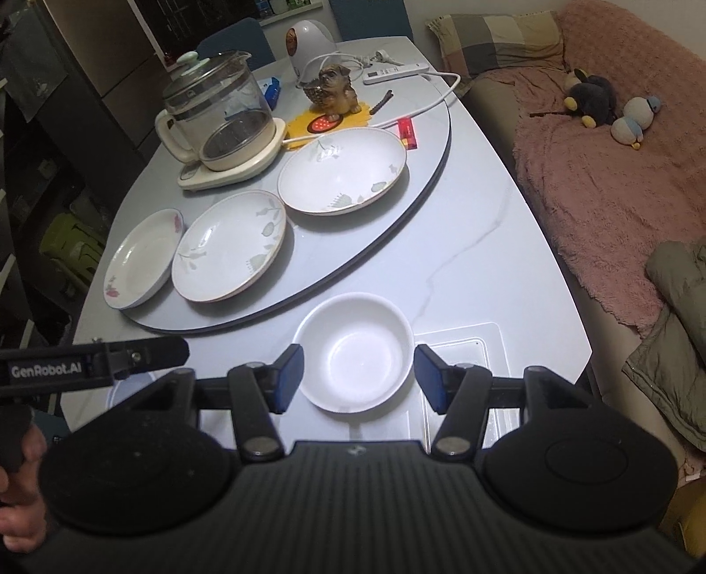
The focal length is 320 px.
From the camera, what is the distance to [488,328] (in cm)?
31.8

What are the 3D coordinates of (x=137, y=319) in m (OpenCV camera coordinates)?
(-0.352, 0.076, 0.432)

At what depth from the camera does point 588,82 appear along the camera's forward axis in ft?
3.01

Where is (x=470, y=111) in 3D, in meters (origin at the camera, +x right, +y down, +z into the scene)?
(0.513, -0.730, 1.316)

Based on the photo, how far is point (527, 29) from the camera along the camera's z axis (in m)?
1.16

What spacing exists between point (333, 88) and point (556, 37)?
1512mm

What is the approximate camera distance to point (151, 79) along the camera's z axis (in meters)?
1.28

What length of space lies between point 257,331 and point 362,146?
0.999 feet

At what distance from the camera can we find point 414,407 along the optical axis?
294mm

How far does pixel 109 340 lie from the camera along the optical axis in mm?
456

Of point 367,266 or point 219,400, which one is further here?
point 367,266

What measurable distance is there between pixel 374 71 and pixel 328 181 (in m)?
0.42

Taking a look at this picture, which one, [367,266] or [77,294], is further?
[77,294]

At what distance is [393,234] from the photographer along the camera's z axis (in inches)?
16.29

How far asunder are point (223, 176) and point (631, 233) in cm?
99.9

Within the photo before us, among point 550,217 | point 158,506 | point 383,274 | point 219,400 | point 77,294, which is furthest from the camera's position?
point 77,294

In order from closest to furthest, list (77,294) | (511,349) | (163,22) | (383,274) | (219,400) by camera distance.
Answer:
(219,400) < (511,349) < (383,274) < (163,22) < (77,294)

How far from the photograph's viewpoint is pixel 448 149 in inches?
18.78

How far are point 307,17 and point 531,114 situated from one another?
3.938 feet

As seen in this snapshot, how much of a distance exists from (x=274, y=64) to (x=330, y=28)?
661 millimetres

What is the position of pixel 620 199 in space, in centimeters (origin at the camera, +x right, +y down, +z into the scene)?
(78.1, -21.4, 72.9)

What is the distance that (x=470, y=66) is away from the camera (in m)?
1.29

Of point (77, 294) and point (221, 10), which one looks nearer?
point (221, 10)
